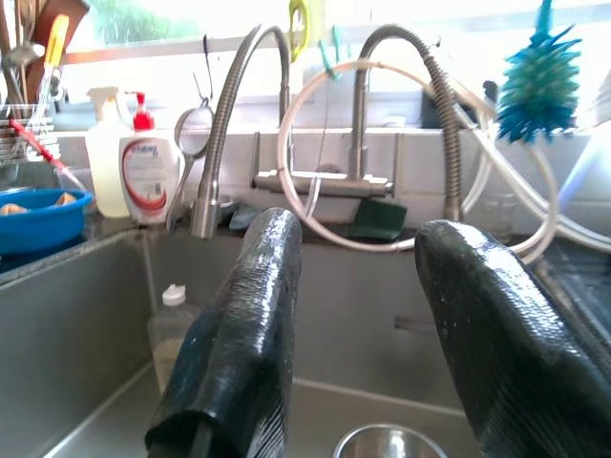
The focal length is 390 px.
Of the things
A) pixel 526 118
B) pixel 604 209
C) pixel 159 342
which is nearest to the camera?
pixel 526 118

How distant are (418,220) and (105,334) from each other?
0.45 m

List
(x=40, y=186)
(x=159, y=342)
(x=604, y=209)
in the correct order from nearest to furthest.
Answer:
1. (x=604, y=209)
2. (x=159, y=342)
3. (x=40, y=186)

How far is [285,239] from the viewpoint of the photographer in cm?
8.6

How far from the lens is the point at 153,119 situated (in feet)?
1.81

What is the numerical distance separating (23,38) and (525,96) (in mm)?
650

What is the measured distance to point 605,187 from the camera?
0.40 meters

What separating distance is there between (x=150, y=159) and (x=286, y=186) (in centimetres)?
21.1

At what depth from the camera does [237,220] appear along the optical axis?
524 millimetres

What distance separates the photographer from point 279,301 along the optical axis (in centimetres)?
6.5

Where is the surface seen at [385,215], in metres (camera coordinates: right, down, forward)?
(0.103, -0.008, 0.493)

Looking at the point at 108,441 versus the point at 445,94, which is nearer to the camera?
the point at 445,94

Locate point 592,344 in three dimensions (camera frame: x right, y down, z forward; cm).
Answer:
(19.7, 8.5, 25.9)

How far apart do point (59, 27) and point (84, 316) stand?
434 mm

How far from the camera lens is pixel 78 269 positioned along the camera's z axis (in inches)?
18.50

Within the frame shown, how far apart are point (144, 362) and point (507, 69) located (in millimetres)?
606

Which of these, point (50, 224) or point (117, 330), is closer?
point (50, 224)

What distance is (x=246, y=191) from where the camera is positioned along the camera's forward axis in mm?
568

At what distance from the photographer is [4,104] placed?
1.819 ft

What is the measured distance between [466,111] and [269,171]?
0.894ft

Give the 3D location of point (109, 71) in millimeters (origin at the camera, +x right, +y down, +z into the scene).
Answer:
(-321, -247, 627)

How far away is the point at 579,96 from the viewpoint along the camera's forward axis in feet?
0.94

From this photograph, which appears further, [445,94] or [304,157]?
[304,157]
